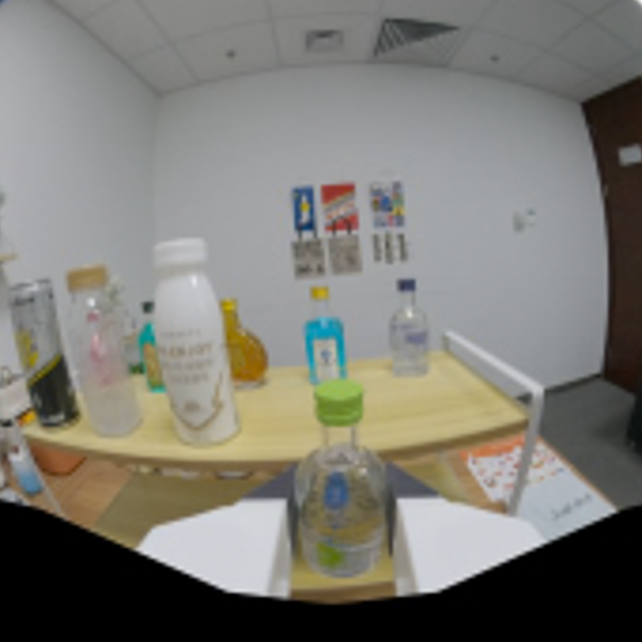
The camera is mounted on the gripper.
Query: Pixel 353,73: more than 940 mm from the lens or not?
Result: yes
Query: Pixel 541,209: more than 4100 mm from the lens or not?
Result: no
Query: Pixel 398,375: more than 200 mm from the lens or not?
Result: yes
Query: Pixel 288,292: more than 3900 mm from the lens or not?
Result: no
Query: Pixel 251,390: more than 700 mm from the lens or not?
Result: no
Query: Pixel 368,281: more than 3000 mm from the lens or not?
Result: no
